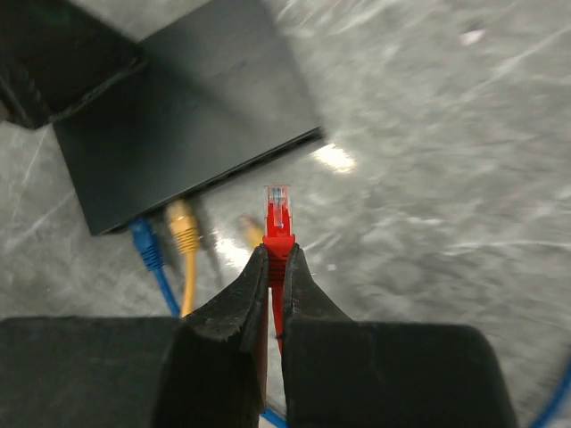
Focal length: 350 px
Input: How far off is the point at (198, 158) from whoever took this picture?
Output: About 20.7 centimeters.
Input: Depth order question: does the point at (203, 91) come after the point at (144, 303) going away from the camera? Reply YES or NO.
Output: NO
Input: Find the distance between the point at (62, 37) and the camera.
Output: Approximately 16.4 centimeters.
